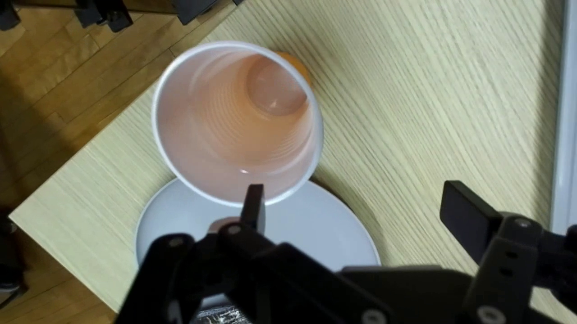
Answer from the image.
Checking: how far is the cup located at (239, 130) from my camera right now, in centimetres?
Somewhere near 24.6 cm.

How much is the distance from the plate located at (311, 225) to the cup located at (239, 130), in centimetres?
~13.1 cm

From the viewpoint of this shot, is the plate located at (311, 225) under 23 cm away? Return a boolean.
False

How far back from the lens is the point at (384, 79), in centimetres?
Looks like 26.5 cm.

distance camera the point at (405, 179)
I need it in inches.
The depth is 11.7 in.

